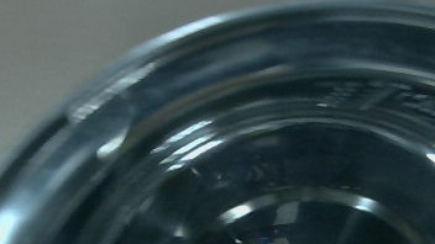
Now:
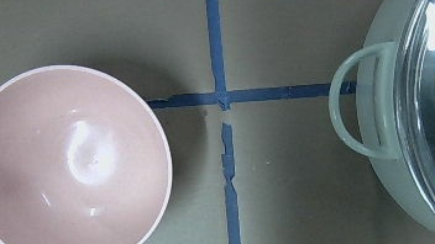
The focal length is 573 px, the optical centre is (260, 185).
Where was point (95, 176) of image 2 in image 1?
out of view
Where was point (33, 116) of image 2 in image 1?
out of view
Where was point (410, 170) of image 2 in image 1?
out of view
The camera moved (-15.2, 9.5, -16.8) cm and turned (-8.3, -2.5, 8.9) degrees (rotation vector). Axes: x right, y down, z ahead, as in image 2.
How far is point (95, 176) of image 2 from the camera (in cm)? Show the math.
Same point in image 1: out of view, so can't triangulate
Depth ≈ 46.3 cm
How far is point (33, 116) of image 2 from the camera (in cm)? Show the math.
Same point in image 1: out of view, so can't triangulate
Depth ≈ 44.1 cm
